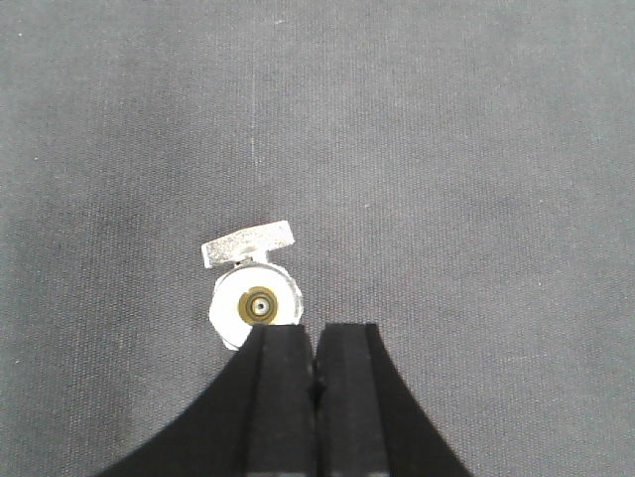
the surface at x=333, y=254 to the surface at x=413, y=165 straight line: 7.5cm
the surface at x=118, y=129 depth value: 30.8cm
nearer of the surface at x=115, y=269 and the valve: The valve
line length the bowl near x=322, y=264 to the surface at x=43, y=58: Not in frame
